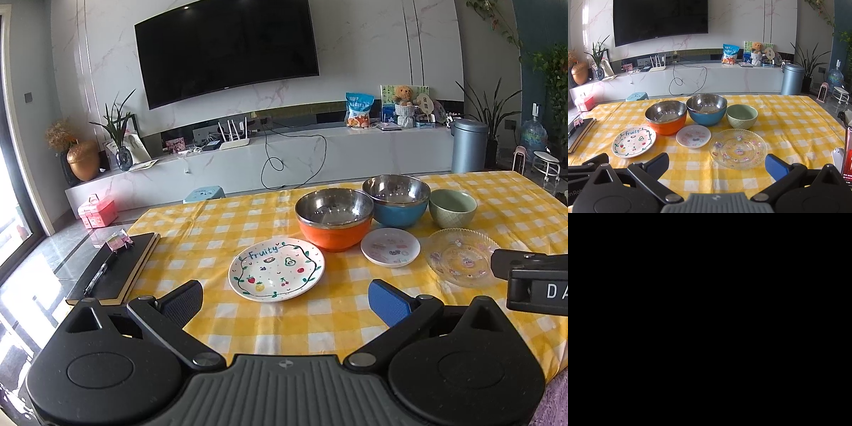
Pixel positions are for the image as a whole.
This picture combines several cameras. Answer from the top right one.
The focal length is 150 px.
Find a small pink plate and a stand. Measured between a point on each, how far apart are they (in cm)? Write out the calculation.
Small pink plate: pixel (693, 136), depth ≈ 40.3 cm
Stand: pixel (838, 157), depth ≈ 29.4 cm
Offset across the image ≈ 39.5 cm
Depth offset = 40.3 - 29.4 = 10.9 cm
Straight-line distance = √(offset across the image² + depth offset²) = √(39.5² + 10.9²) = 41.0 cm
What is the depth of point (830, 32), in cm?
144.7
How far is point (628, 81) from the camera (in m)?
1.457
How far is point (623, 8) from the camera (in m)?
1.101
